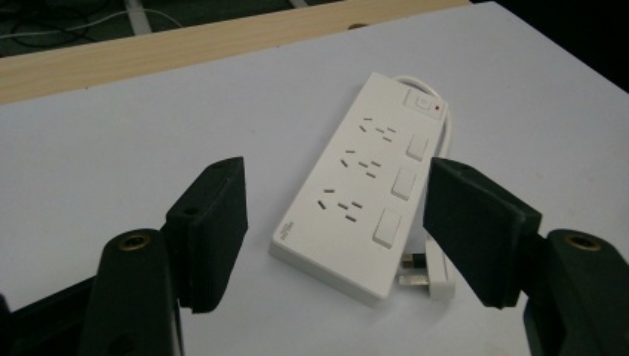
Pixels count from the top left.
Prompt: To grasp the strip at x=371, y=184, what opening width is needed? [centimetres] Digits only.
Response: 8.3

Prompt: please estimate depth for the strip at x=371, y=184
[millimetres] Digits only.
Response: 252

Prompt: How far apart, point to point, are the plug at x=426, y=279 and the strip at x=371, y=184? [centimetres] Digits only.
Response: 7.9

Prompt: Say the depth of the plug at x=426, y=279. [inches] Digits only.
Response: 9.0

